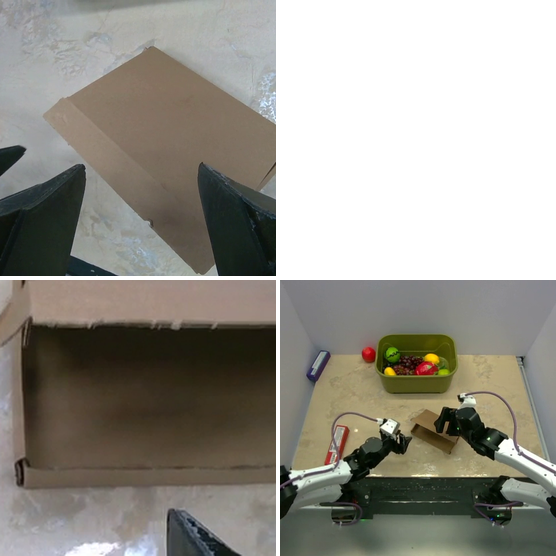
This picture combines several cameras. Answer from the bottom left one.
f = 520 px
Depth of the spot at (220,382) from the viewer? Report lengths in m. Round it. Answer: 0.31 m.
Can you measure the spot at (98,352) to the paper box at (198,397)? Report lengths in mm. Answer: 64 mm.
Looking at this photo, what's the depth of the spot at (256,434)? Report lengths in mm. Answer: 301 mm.
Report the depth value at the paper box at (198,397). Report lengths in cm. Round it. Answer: 31 cm.
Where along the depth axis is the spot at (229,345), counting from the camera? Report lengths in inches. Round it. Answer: 13 in.
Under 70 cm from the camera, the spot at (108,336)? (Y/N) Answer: Y.
